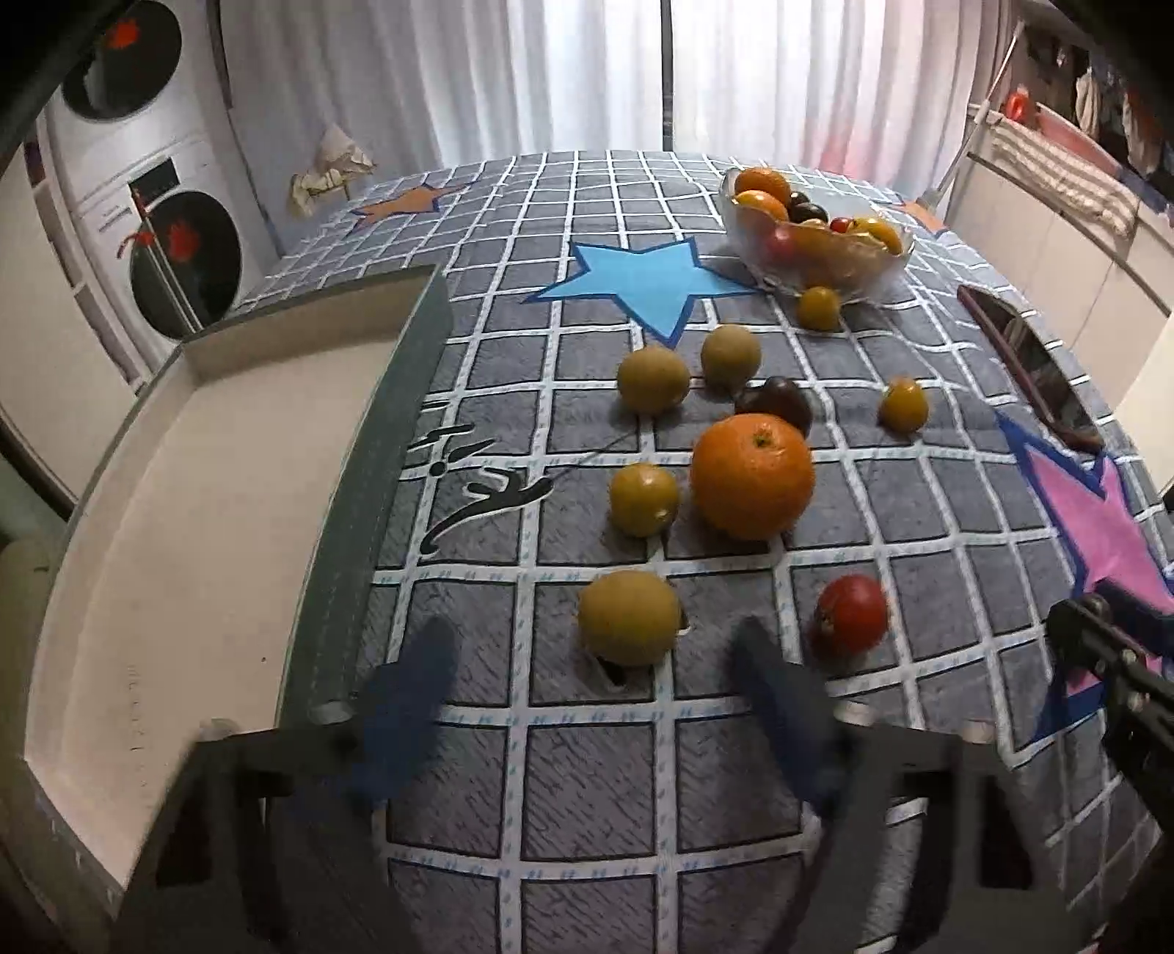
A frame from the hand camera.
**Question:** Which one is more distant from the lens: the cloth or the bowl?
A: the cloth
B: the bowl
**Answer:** B

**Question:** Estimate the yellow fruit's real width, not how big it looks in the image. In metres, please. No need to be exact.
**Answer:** 0.03 m.

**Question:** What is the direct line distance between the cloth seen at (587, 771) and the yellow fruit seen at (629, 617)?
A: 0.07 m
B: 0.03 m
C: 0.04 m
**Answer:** C

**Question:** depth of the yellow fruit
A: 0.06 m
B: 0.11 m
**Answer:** B

